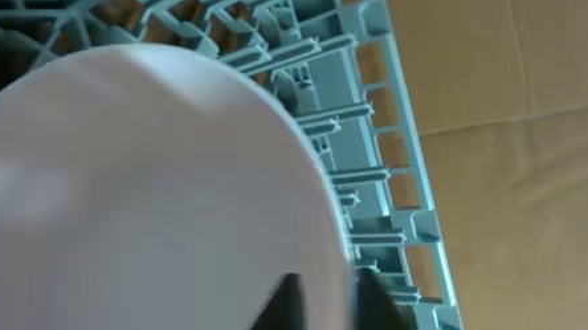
**How far is the whitish-pink bowl located at (125, 219) displaced sideways from the gripper fingers?
Options: right by 6.0 centimetres | left by 6.0 centimetres**
left by 6.0 centimetres

**how far do the fingers have to go forward to get to the whitish-pink bowl located at (125, 219)
Options: 4.0 centimetres | 1.9 centimetres**
4.0 centimetres

